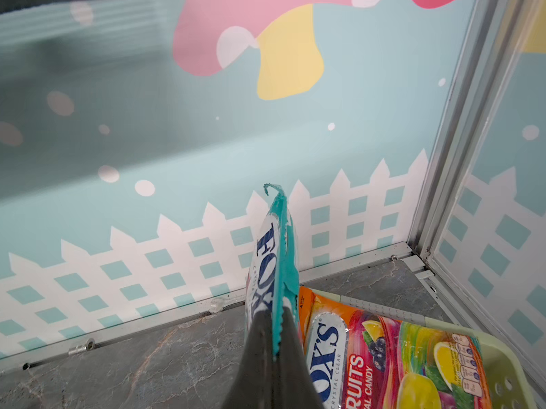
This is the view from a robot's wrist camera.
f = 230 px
Which one is farther, camera-wise: the spot at pixel column 166, row 348 or the spot at pixel column 543, row 142? the spot at pixel column 166, row 348
Determine whether the spot at pixel column 150, row 30 is positioned at a distance of less than 45 centimetres from the camera. yes
Report the depth value at the spot at pixel column 477, row 70. Roughly is fine. Spell it out. twenty-five centimetres
Could you estimate how far the spot at pixel column 499, row 197 is from the camera? Roughly is fine. Spell it out. twenty-nine centimetres
how far away is the spot at pixel column 64, row 299 from the camera in this shot
Roughly is fine. Spell it out. thirty-three centimetres
Tell me the distance between the camera and the spot at pixel column 100, row 268. Roughly is fine. Spell it out. thirty-two centimetres
If you stretched a string from the spot at pixel column 166, row 348 straight to the spot at pixel column 477, row 70, how long would it be? Roughly is fine. Spell it out. fifty centimetres
Report the point-to-point distance between the spot at pixel column 543, row 142 and the spot at pixel column 64, row 299. Roughly is fine. Spell it out. sixty-one centimetres
